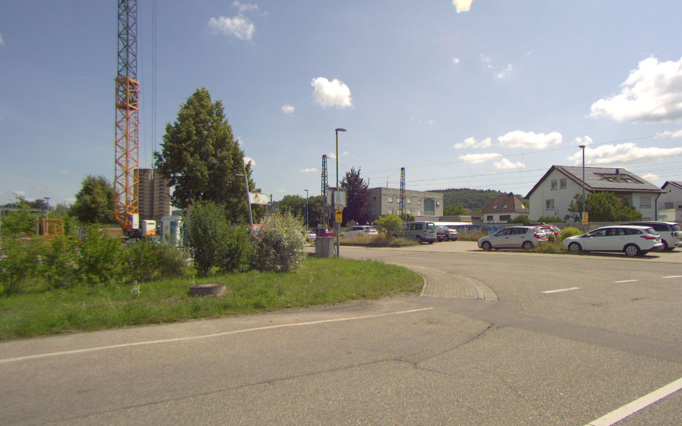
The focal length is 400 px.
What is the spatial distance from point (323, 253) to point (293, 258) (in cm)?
643

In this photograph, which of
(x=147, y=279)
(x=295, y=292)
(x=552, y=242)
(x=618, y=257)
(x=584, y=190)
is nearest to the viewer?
(x=295, y=292)

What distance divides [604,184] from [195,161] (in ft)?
168

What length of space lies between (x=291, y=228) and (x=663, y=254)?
17.7m

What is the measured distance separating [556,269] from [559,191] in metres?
48.4

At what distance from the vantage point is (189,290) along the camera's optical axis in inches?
361

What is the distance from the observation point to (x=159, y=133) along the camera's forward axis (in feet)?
91.2

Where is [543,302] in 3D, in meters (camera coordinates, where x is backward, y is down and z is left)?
(-8.34, 1.82, -4.26)

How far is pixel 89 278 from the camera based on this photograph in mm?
11225

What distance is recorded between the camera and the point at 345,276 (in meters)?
12.6

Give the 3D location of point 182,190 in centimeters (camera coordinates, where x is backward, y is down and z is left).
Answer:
(-3057, -160, 1175)

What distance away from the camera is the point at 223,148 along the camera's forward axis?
1140 inches

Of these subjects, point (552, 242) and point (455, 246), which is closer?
point (552, 242)

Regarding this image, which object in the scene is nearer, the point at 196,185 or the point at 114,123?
the point at 196,185

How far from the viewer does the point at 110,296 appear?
9.07 m

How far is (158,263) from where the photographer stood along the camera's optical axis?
12.5m

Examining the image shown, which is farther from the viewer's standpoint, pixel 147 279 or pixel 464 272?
pixel 464 272

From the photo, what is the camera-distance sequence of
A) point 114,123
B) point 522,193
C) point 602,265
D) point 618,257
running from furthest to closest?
point 522,193 → point 114,123 → point 618,257 → point 602,265

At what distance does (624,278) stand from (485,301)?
243 inches

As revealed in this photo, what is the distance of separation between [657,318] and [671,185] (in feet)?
241

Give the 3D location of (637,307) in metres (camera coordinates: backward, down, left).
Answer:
(-7.68, 1.79, -5.80)

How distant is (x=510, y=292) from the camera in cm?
979

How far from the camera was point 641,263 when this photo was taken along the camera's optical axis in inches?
636
